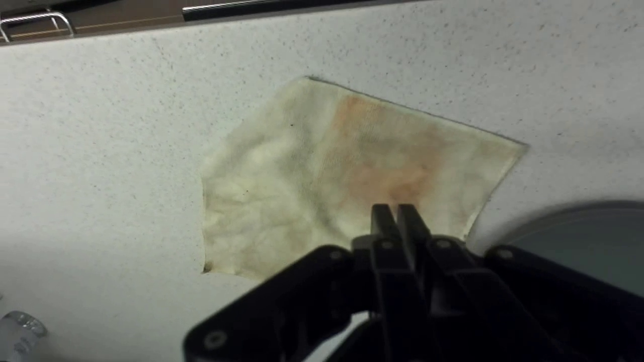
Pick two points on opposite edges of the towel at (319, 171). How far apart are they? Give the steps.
Real size: about 30.8 cm
Edge pixels: (203, 194), (497, 136)
Size in the image = sqrt((497 - 203)^2 + (194 - 136)^2) = 300 px
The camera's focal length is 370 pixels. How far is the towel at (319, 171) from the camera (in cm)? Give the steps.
Distance from the camera = focal length * real size / size in the image = 370 * 30.8 / 300 = 38.0 cm
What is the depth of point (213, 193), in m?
0.415
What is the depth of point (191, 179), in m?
0.409
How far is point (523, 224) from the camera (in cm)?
36.7
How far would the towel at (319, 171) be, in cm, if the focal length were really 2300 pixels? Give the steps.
Distance from the camera = focal length * real size / size in the image = 2300 * 30.8 / 300 = 236.1 cm
